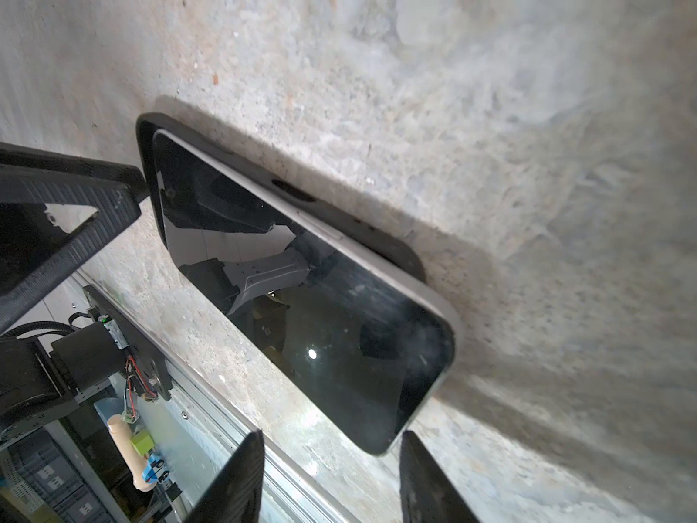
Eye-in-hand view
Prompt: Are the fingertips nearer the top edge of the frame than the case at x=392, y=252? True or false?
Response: False

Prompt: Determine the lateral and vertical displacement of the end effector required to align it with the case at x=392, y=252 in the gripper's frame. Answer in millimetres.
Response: Right by 21 mm; up by 56 mm

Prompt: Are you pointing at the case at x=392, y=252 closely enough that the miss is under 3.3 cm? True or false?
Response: False

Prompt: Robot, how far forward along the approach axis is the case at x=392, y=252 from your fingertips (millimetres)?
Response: 18 mm

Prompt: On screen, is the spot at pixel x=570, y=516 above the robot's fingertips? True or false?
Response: False

